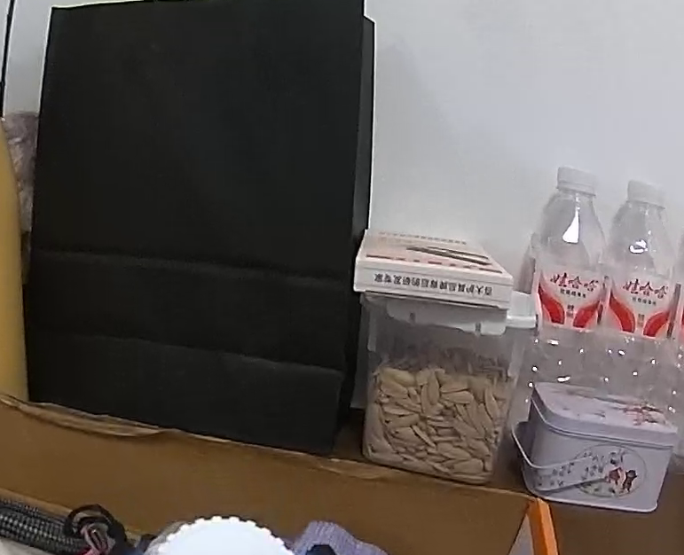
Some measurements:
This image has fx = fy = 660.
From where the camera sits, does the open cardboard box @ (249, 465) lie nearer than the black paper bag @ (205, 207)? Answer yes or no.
Yes.
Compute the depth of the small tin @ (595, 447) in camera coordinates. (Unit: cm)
Around 41.8 centimetres.
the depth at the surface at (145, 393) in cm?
Roughly 47.9 centimetres.
